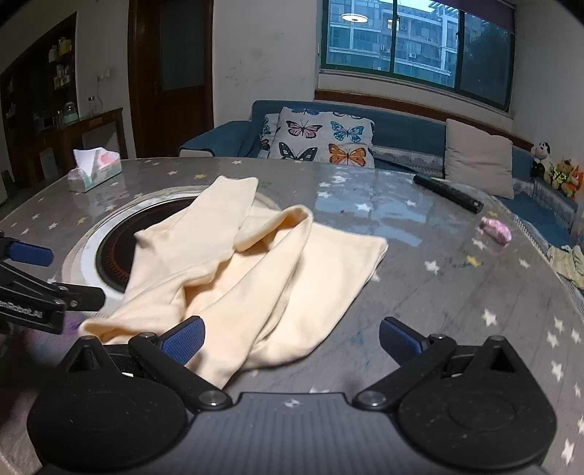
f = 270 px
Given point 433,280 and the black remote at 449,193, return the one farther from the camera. The black remote at 449,193 is deeper.
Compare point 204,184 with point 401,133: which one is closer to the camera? Going with point 204,184.
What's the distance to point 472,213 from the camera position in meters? Roughly 0.436 m from the viewpoint.
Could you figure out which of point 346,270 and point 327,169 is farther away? That would be point 327,169.
